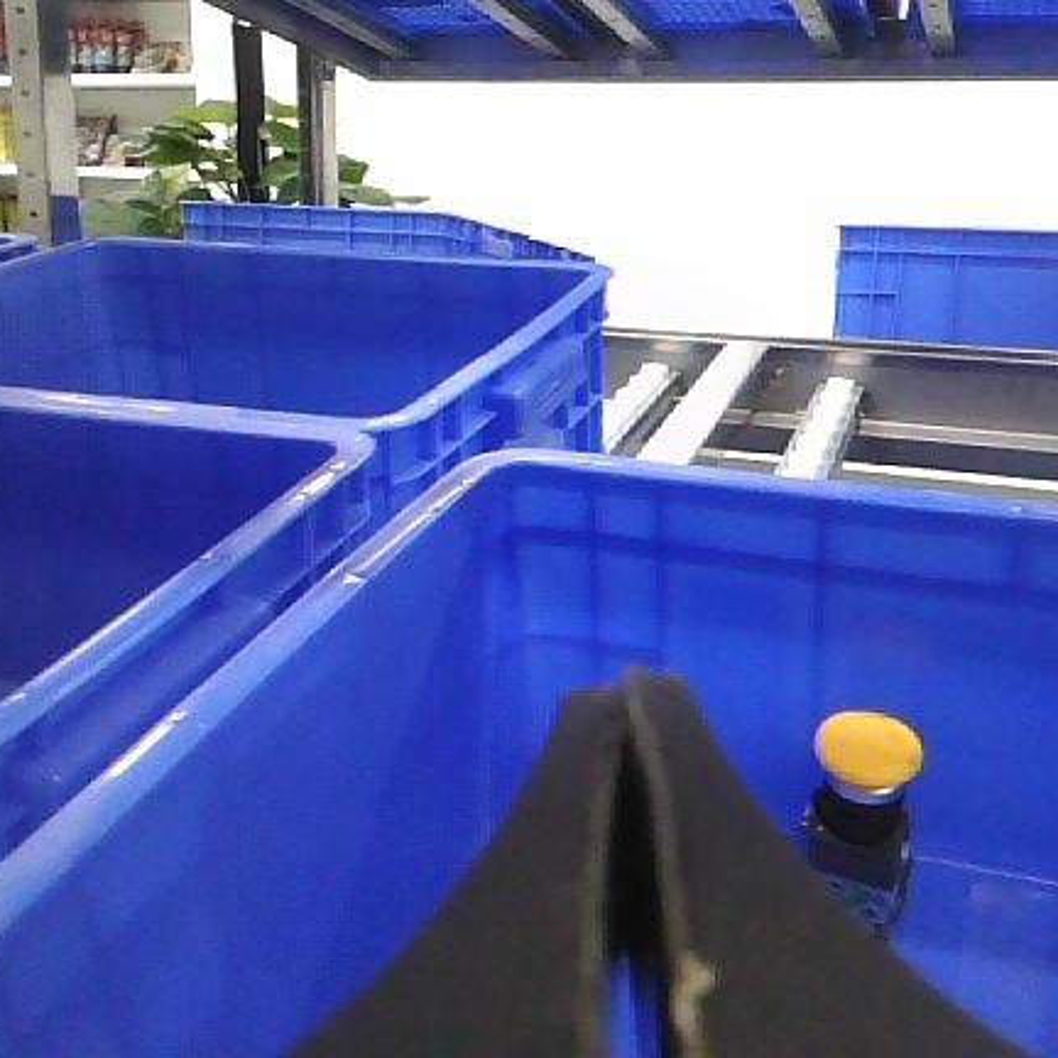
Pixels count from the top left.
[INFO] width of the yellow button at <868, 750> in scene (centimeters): 3.7
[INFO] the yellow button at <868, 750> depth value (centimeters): 43.8
